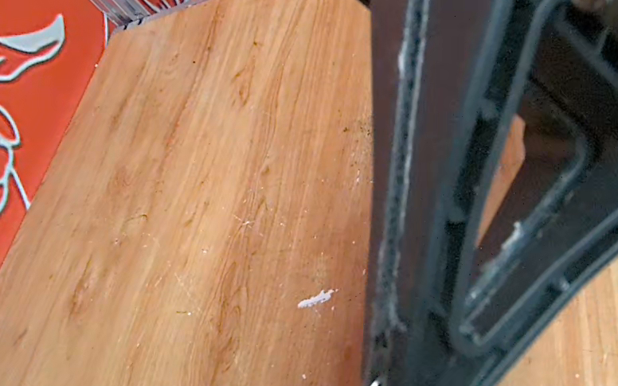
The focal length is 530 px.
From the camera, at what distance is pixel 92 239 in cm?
55.9

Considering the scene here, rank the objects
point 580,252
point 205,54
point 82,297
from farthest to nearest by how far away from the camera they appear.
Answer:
1. point 205,54
2. point 82,297
3. point 580,252

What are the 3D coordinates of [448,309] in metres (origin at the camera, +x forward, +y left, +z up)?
(0.082, -0.023, -0.017)

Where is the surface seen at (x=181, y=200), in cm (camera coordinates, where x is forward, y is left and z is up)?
(51.5, 11.4, -0.7)

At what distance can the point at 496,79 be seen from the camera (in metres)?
0.08

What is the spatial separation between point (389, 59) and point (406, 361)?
0.05 metres

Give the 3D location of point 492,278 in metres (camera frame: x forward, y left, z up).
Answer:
(0.095, -0.034, -0.015)

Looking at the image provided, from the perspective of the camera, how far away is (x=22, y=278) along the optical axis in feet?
1.93

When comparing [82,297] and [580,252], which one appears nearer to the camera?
[580,252]

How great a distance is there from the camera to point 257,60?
0.57 metres

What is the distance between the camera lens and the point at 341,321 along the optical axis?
0.35 meters

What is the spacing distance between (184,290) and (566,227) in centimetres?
39.0

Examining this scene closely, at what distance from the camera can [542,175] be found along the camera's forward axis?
0.354ft

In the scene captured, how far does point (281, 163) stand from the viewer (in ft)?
1.53

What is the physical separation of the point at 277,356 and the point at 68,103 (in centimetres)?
53.7

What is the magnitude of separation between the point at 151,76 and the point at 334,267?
1.298 feet

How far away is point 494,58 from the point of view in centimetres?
7.3

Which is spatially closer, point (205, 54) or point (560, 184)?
point (560, 184)

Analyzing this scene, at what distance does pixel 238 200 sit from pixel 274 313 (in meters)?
0.12

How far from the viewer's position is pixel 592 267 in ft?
0.30

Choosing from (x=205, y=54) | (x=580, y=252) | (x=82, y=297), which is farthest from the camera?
(x=205, y=54)

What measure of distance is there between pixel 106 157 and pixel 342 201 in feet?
1.10
